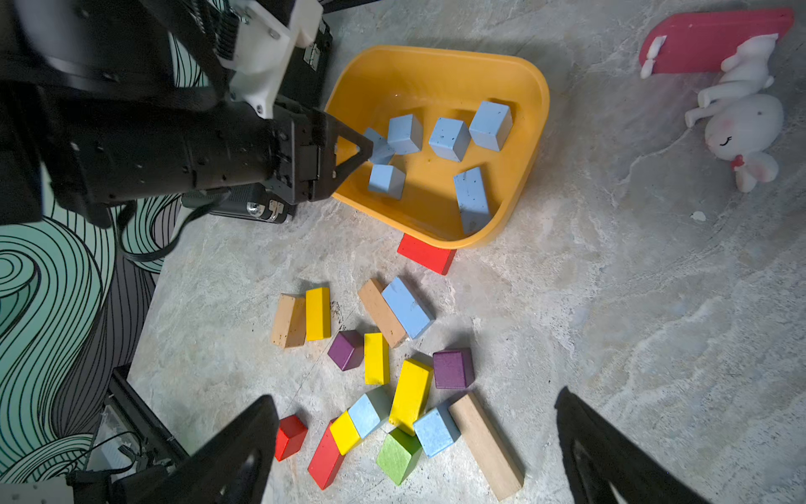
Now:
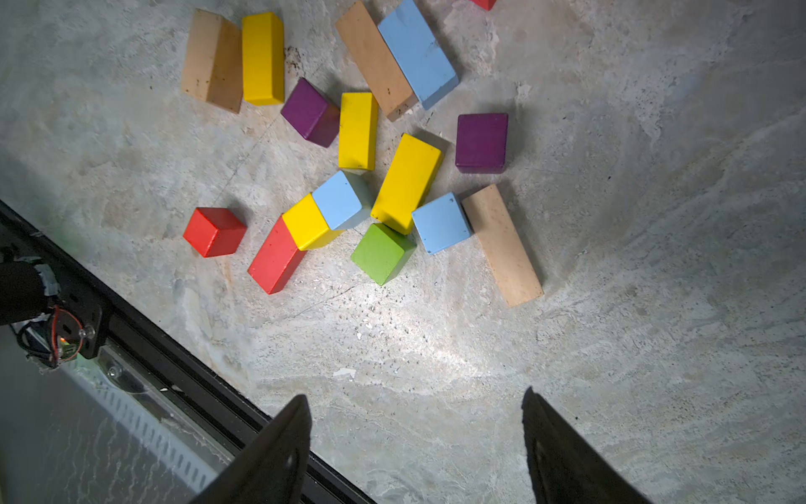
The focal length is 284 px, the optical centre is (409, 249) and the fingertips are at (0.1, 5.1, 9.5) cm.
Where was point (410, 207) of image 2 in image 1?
[414, 416]
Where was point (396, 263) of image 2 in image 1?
[407, 466]
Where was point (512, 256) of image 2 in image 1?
[491, 453]
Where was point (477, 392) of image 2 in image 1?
out of view
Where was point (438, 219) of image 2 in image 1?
[431, 430]
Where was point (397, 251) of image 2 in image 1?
[406, 456]
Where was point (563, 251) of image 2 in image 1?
[533, 443]
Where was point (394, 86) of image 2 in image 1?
[395, 329]
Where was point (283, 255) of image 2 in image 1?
[331, 457]
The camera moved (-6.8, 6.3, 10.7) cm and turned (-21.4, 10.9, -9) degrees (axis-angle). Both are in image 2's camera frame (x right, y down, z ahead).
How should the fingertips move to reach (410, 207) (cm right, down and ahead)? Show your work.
Same point in image 1: (414, 416)
Lens distortion: small, but non-square pixels can throw off triangulation
Depth by eye ≈ 20.0 cm
Right of the camera ≈ 0.1 cm
Down from the camera ≈ -2.7 cm
From the fingertips = (right, down, depth) − fingertips = (0.1, -2.7, 20.0) − (0.1, 5.1, 9.5) = (0.0, -7.8, 10.5) cm
Between the fingers? no
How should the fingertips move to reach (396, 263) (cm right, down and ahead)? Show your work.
Same point in image 1: (407, 466)
Lens distortion: small, but non-square pixels can throw off triangulation
Depth by eye ≈ 19.1 cm
Right of the camera = (x − centre x) × depth ÷ focal length = (396 − 409) × 19.1 ÷ 284 = -0.9 cm
Down from the camera = (y − centre y) × depth ÷ focal length = (263 − 249) × 19.1 ÷ 284 = 0.9 cm
From the fingertips = (right, down, depth) − fingertips = (-0.9, 0.9, 19.1) − (0.1, 5.1, 9.5) = (-1.0, -4.2, 9.6) cm
Between the fingers? no
